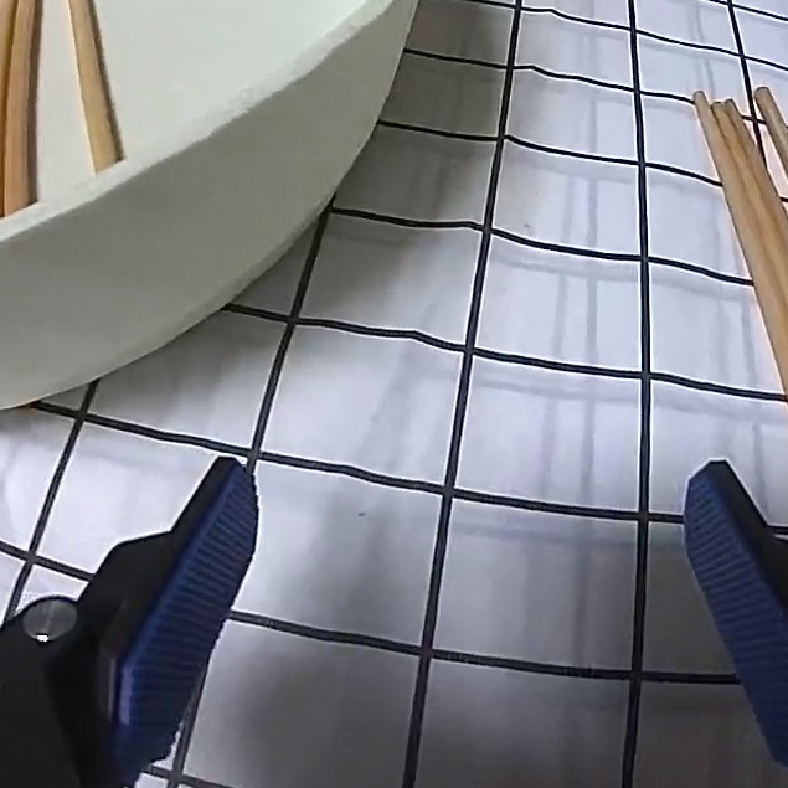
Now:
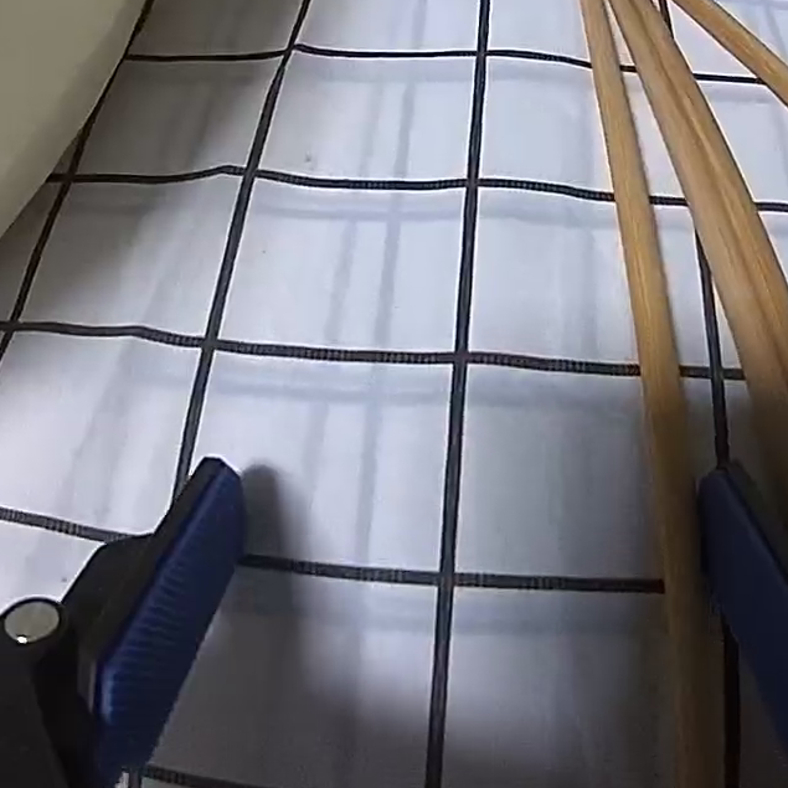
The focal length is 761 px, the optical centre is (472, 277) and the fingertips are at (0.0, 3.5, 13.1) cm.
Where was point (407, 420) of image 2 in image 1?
[614, 413]
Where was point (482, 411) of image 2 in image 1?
[664, 411]
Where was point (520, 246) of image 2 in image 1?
[681, 307]
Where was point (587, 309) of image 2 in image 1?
[724, 354]
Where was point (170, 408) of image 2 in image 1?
[445, 392]
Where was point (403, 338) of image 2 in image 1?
[607, 360]
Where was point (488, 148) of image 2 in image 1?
[652, 235]
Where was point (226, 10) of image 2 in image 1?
[444, 95]
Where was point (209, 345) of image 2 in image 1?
[468, 351]
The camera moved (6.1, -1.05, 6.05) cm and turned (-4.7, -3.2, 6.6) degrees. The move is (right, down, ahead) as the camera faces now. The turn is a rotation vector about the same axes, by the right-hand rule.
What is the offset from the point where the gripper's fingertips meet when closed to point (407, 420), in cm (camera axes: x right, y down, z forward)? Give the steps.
Same point in image 1: (614, 413)
Lens distortion: small
Without the rotation = (614, 413) rotated by (4.7, 3.2, -6.6) degrees = (668, 331)
Parallax in x = 668 - 407 = 261 px
Pixels from centre = 668 - 472 = 196 px
Depth = (focal length * move right - pixels from centre * move ahead) / parallax = (761 * 6.1 - 196 * 6.05) / 261 = (4642.1 - 1185.8) / 261 = 3456.3 / 261 = 13.2 cm
Right of the camera = (x - centre x) * depth / focal length = (407 - 472) * 13.2 / 761 = -1.1 cm
Down from the camera = (y - centre y) * depth / focal length = (420 - 277) * 13.2 / 761 = 2.5 cm
From the fingertips = (right, down, depth) - fingertips = (-1.1, 2.5, 13.2) - (0.0, 3.5, 13.1) = (-1.1, -1.0, 0.1) cm
Is that point where the fingertips would close? yes
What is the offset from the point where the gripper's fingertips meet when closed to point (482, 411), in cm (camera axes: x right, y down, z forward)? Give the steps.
Same point in image 1: (664, 411)
Lens distortion: small
Without the rotation = (664, 411) rotated by (4.7, 3.2, -6.6) degrees = (718, 324)
Parallax in x = 718 - 482 = 236 px
Pixels from centre = 718 - 472 = 246 px
Depth = (focal length * move right - pixels from centre * move ahead) / parallax = (761 * 6.1 - 246 * 6.05) / 236 = (4642.1 - 1488.3) / 236 = 3153.8 / 236 = 13.4 cm
Right of the camera = (x - centre x) * depth / focal length = (482 - 472) * 13.4 / 761 = 0.2 cm
Down from the camera = (y - centre y) * depth / focal length = (411 - 277) * 13.4 / 761 = 2.4 cm
From the fingertips = (right, down, depth) - fingertips = (0.2, 2.4, 13.4) - (0.0, 3.5, 13.1) = (0.2, -1.1, 0.3) cm
Is that point where the fingertips would close? maybe
